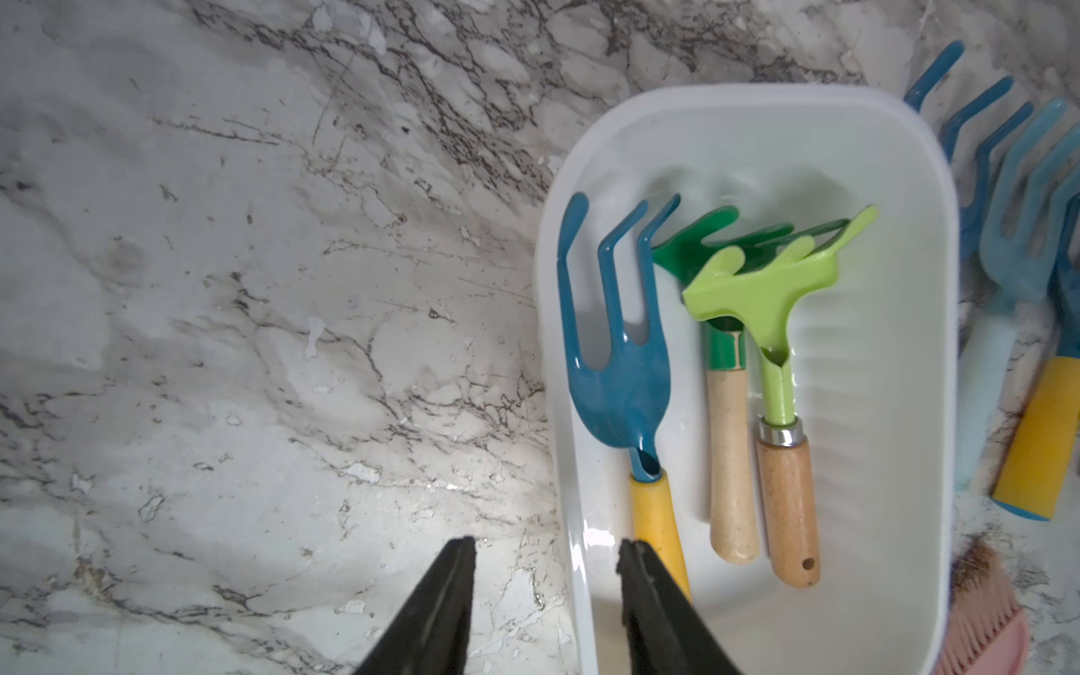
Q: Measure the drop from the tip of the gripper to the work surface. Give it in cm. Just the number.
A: 8.6
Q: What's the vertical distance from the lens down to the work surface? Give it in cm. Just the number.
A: 17.3
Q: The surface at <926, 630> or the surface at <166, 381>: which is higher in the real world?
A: surface at <926, 630>
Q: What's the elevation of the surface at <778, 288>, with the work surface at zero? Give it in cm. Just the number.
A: 4.2
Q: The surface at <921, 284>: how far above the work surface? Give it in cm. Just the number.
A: 6.2
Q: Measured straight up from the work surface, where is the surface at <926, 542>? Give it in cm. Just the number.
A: 6.8
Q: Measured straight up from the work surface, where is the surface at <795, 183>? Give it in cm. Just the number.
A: 4.2
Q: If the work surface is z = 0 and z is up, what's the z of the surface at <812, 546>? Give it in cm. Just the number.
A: 3.2
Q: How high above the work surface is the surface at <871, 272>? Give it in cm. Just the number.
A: 4.5
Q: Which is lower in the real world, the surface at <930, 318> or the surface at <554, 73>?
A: surface at <554, 73>
